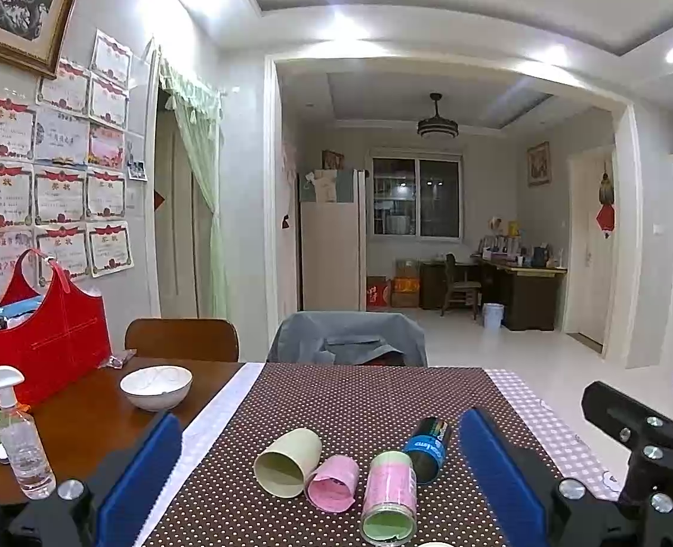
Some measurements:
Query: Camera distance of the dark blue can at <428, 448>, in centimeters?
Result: It's about 48 cm away.
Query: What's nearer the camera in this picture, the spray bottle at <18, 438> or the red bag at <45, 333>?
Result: That would be the spray bottle.
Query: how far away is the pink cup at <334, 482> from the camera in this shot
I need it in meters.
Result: Around 0.43 m.
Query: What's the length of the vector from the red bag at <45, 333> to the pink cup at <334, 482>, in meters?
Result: approx 0.79 m
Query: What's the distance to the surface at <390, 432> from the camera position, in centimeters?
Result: Estimated at 64 cm.
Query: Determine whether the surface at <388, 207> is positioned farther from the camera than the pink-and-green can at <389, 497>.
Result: yes
